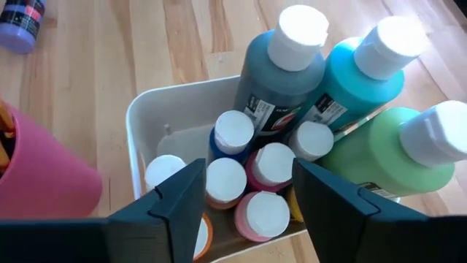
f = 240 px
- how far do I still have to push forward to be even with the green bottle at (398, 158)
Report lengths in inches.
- approx. 0.6 inches
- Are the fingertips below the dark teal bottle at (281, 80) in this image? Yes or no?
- yes
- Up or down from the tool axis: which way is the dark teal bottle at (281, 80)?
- up
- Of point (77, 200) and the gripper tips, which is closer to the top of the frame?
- the gripper tips
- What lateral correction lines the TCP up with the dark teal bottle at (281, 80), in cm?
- right 1.7 centimeters
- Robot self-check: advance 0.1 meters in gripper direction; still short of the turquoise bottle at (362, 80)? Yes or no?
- no
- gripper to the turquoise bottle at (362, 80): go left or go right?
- right
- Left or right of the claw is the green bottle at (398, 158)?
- right
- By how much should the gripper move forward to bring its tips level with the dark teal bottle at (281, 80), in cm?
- approx. 4.3 centimeters
